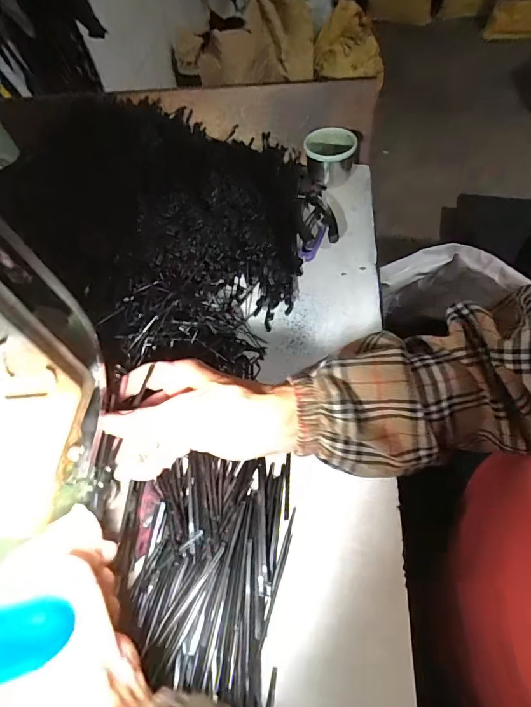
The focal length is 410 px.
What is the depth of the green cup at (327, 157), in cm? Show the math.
Edges: (329, 127), (329, 188)
Physical size ≈ 8.5 cm
Size in pixels = 188 − 127 = 61 px
Depth = focal length × physical size ÷ size in pixels = 410 × 8.5 ÷ 61 = 57.1 cm
